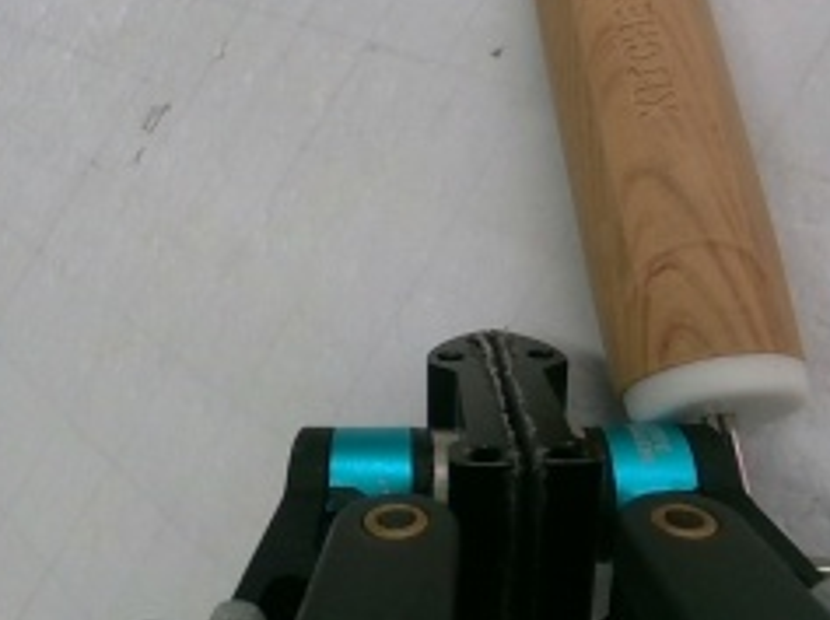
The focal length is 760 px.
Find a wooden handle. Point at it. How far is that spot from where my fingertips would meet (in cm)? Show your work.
Where the fingertips would meet: at (472, 415), depth ≈ 11.2 cm
Wooden handle: at (660, 162), depth ≈ 9.1 cm
Forward = object depth - fingertip depth = 9.1 - 11.2 = -2.1 cm
Right of the fingertips ≈ 2.1 cm
Down from the fingertips ≈ -3.1 cm
Straight-line distance = √(forward² + right² + down²) = √((-2.1)² + 2.1² + (-3.1)²) = 4.3 cm
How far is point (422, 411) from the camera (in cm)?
11.6
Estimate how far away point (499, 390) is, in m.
0.087
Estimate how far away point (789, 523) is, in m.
0.089
